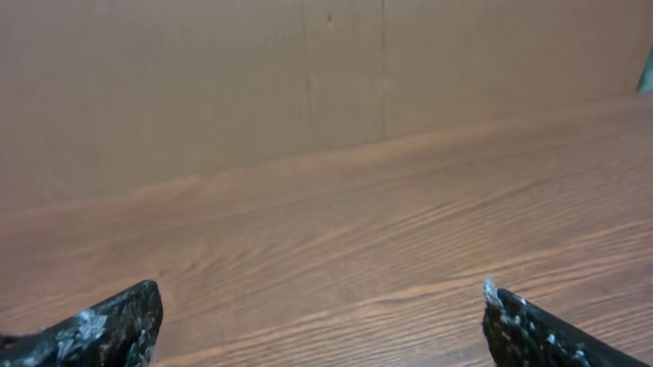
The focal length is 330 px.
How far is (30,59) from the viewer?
18.53 inches

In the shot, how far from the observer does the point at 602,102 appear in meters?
0.771

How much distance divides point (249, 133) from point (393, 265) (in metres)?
0.372

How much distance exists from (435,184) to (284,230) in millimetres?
239

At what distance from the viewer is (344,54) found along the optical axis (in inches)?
23.24

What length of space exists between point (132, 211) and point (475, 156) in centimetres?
56.8

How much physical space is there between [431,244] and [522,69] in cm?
54.1

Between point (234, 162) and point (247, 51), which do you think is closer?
point (247, 51)

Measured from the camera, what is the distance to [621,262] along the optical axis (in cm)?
33.1

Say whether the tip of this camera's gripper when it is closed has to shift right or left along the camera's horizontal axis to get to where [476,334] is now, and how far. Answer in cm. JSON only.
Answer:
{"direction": "right", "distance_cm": 12.6}

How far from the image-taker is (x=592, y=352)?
0.060m

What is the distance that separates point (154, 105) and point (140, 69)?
0.187 ft

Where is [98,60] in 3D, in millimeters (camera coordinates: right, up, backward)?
(-345, 186, -494)

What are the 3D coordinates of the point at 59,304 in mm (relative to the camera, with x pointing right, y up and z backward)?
(-282, -127, -345)

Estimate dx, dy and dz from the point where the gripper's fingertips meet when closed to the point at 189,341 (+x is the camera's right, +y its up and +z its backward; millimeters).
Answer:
(-122, -106, -197)

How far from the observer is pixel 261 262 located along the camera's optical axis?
0.377m

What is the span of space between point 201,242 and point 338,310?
208 mm

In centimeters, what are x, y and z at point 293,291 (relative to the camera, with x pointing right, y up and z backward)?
(-3.5, -10.8, -33.5)

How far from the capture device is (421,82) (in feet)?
2.140

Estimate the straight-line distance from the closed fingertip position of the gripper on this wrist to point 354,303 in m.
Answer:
0.235

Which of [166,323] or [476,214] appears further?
[476,214]

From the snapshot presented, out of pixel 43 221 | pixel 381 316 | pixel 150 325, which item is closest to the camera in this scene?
pixel 150 325

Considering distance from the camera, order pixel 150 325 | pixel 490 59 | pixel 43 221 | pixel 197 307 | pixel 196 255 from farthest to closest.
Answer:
1. pixel 490 59
2. pixel 43 221
3. pixel 196 255
4. pixel 197 307
5. pixel 150 325

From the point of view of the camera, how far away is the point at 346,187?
516mm

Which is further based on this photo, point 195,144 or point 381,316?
point 195,144

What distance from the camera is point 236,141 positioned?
1.972 ft

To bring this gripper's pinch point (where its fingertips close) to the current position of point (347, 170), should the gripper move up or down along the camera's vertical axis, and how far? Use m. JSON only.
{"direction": "up", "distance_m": 0.057}
